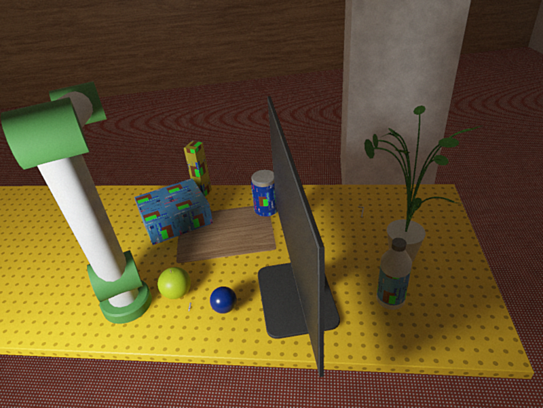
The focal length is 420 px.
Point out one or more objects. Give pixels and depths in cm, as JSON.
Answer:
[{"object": "bottle", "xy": [394, 275], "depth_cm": 91.1}, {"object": "ball", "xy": [222, 300], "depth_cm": 96.5}, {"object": "box", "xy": [174, 211], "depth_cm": 120.8}]

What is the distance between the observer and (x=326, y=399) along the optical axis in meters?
1.656

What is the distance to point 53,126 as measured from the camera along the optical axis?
2.073 ft

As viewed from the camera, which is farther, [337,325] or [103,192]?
[103,192]

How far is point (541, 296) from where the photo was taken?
1.970 meters

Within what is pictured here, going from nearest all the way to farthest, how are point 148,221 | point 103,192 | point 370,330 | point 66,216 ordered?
point 66,216, point 370,330, point 148,221, point 103,192

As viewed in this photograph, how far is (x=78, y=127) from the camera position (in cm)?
64.4

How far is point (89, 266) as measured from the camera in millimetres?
949

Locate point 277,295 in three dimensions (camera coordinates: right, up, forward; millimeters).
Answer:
(14, -222, 1024)

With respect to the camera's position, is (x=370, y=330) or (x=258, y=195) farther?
(x=258, y=195)

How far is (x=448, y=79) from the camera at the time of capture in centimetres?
205.7

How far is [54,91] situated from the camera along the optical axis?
951 millimetres

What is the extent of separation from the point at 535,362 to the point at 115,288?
5.520ft

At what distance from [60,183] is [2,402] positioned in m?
1.544

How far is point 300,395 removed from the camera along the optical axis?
1.677 meters

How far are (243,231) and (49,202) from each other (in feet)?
2.305

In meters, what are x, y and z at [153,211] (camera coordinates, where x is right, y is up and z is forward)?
(-0.341, -0.021, 1.215)

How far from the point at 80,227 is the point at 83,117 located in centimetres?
21.4
